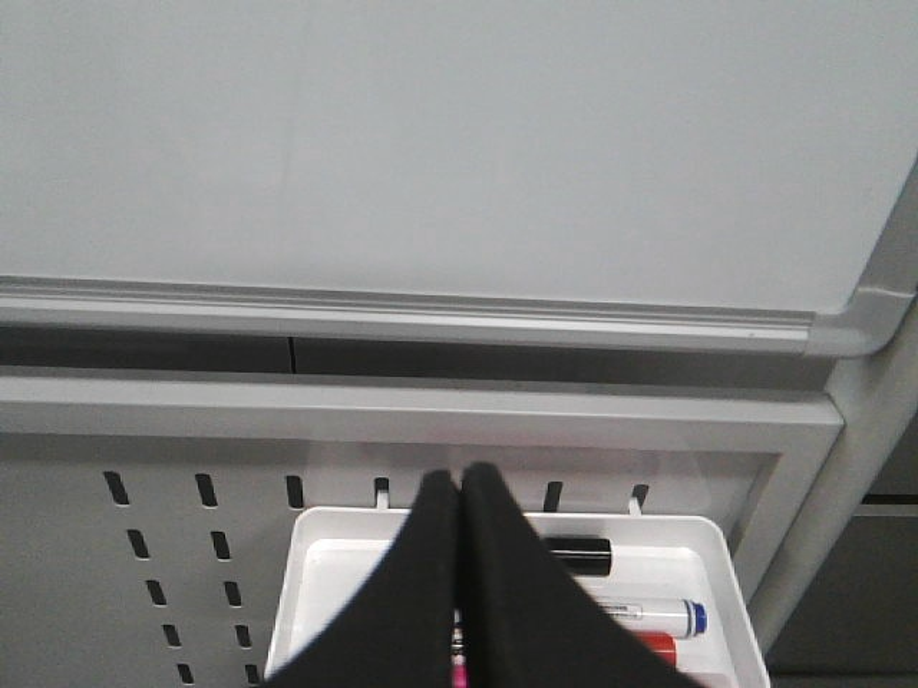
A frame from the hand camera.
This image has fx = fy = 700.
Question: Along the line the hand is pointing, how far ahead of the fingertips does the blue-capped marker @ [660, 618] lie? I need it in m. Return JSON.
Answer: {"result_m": 0.135}

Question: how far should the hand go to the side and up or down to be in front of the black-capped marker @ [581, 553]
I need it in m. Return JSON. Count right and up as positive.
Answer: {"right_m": 0.054, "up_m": -0.136}

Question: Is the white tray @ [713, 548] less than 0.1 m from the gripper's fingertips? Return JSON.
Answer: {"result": false}

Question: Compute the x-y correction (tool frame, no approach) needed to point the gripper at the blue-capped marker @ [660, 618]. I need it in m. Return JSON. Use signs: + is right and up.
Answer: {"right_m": 0.083, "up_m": -0.147}

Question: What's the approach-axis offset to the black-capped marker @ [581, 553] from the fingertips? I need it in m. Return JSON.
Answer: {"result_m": 0.162}

